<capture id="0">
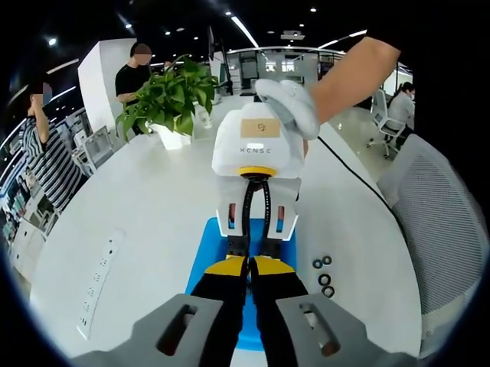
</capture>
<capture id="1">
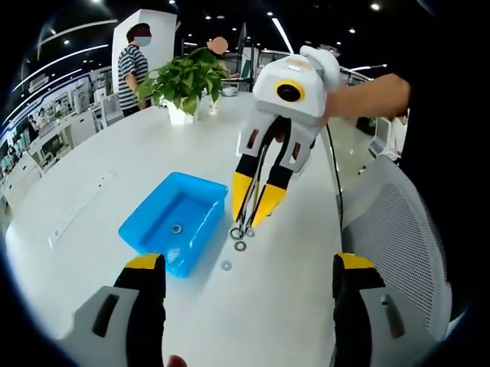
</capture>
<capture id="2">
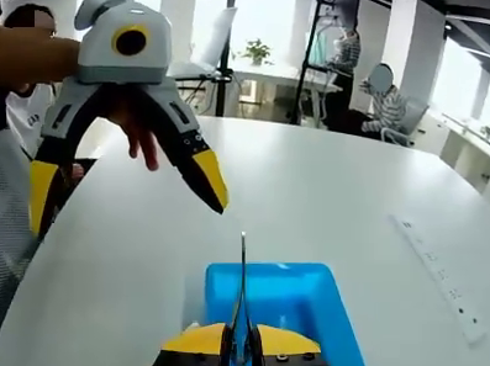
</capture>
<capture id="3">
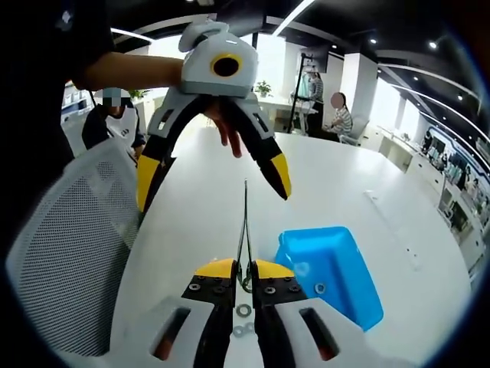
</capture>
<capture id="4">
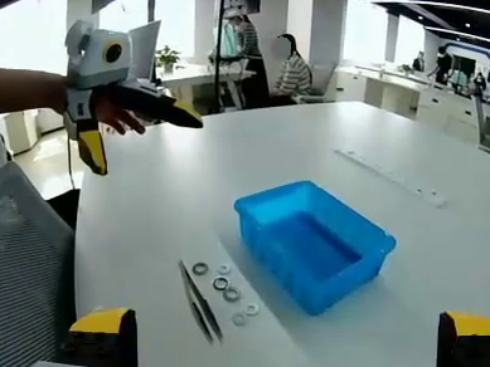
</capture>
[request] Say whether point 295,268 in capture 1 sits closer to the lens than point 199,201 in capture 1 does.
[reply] yes
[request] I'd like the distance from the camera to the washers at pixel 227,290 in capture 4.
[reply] 27.1 centimetres from the camera.
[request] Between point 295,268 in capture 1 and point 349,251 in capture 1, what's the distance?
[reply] I get 13.6 centimetres.
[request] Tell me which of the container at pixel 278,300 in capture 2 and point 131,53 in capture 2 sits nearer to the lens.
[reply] That would be point 131,53 in capture 2.
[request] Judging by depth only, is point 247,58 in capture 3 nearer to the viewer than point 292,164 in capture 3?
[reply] yes
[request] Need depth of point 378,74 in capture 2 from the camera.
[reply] I'd say 185.8 centimetres.
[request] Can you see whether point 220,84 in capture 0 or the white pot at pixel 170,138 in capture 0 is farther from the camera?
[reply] Point 220,84 in capture 0 is the more distant one.
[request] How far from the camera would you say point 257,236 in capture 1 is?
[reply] It's roughly 26.3 centimetres from the lens.
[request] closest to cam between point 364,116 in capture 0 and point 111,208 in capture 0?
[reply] Point 111,208 in capture 0 sits closer.
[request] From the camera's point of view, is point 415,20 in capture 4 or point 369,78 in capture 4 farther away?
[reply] Point 415,20 in capture 4 is the more distant one.
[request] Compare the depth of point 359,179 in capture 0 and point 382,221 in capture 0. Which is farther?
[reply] Point 359,179 in capture 0 is more distant.
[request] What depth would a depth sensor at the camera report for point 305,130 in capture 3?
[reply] Close to 220.7 centimetres.
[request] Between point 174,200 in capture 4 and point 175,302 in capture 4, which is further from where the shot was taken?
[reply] Point 174,200 in capture 4 is more distant.
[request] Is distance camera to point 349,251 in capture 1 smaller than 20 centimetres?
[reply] no
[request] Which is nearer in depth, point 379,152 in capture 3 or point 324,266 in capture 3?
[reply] Point 324,266 in capture 3 is closer.
